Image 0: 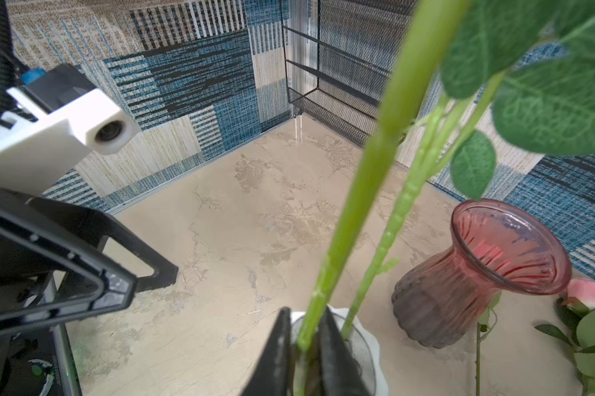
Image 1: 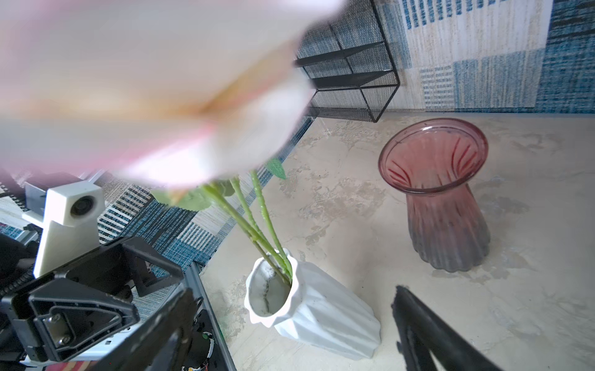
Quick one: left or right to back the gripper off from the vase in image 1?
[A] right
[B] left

B

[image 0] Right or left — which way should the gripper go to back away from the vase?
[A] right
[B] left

B

